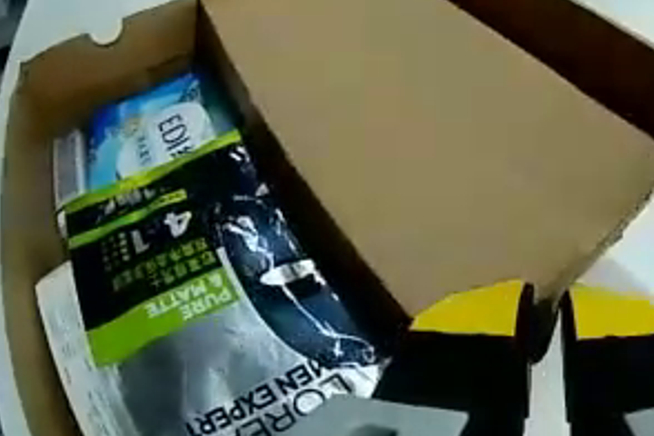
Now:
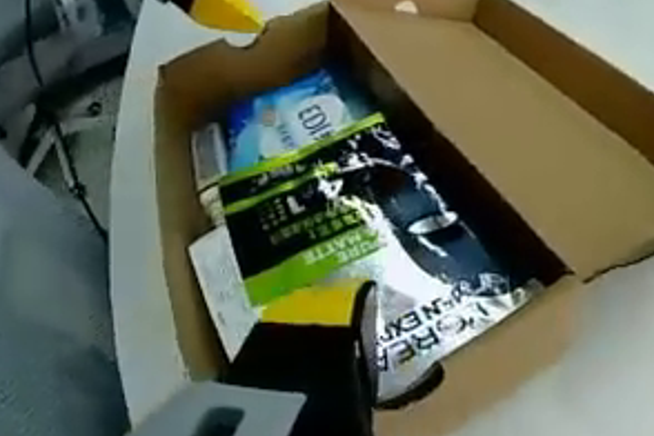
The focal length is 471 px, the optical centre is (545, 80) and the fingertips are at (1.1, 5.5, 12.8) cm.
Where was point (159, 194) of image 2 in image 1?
[1, 220]
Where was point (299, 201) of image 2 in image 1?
[143, 237]
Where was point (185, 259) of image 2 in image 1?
[30, 300]
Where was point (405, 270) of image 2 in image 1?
[255, 332]
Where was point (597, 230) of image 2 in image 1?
[464, 263]
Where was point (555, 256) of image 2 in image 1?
[402, 312]
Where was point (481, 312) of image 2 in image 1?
[344, 387]
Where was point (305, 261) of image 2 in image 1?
[148, 314]
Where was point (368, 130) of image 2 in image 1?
[223, 150]
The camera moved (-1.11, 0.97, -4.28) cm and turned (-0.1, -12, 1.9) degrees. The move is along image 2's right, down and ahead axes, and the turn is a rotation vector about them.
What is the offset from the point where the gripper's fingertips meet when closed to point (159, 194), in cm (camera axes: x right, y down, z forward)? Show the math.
In image 1: (1, 220)
Lens distortion: too large to triangulate
Depth by eye: about 17.5 cm
Right of the camera: about -19.8 cm
Down from the camera: about 5.8 cm
From the fingertips = (right, down, depth) - fingertips = (-19.8, 5.8, 17.5) - (1.1, 5.5, 12.8) = (-20.9, 0.3, 4.7) cm
Between the fingers? no
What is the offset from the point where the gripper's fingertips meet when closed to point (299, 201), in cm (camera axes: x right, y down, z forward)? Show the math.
In image 1: (143, 237)
Lens distortion: too large to triangulate
Depth by eye: about 21.6 cm
Right of the camera: about -12.9 cm
Down from the camera: about 6.3 cm
From the fingertips = (right, down, depth) - fingertips = (-12.9, 6.3, 21.6) - (1.1, 5.5, 12.8) = (-14.0, 0.8, 8.8) cm
Between the fingers? no
